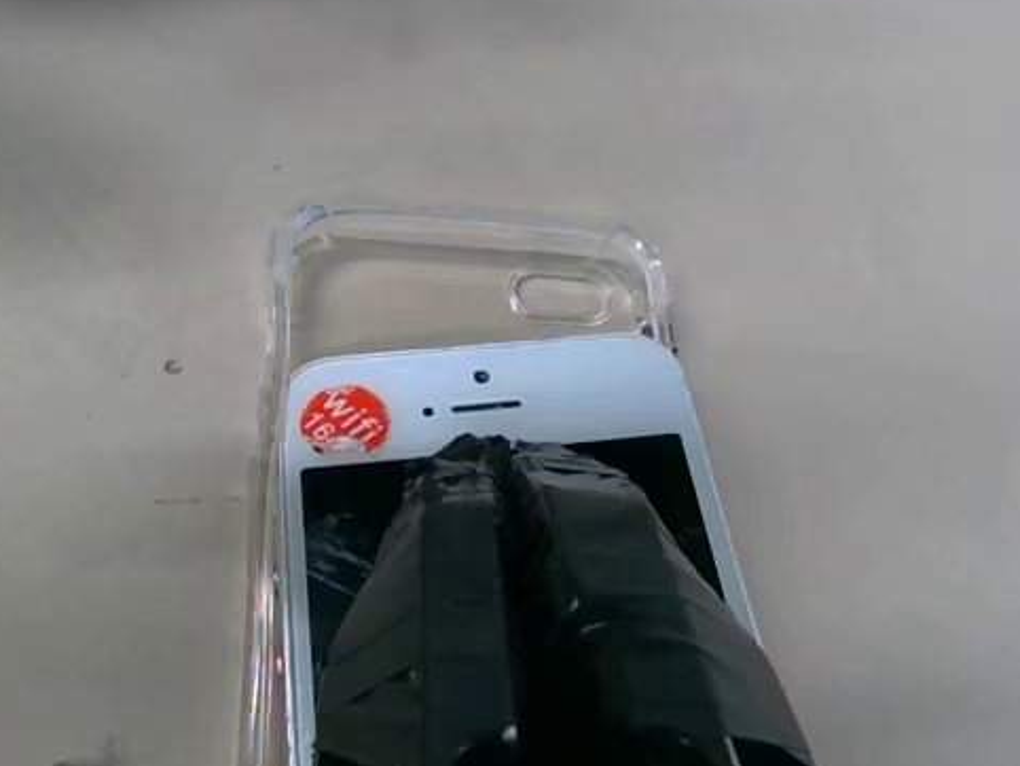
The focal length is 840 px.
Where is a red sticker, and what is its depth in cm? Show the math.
Position in the image: (343, 417)
Edges: (303, 416), (388, 420)
Apparent size = √((388 - 303)² + (420 - 416)²) = 85 px
Real size ≈ 1.1 cm
Distance = focal length · real size / apparent size = 840 · 1.1 / 85 = 10.9 cm
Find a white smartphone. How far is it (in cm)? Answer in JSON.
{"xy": [602, 396], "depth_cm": 11.7}
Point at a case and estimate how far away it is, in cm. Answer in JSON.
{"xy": [371, 280], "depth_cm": 12.8}
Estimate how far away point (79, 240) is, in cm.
12.1
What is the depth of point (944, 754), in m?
0.106
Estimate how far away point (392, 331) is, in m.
0.126
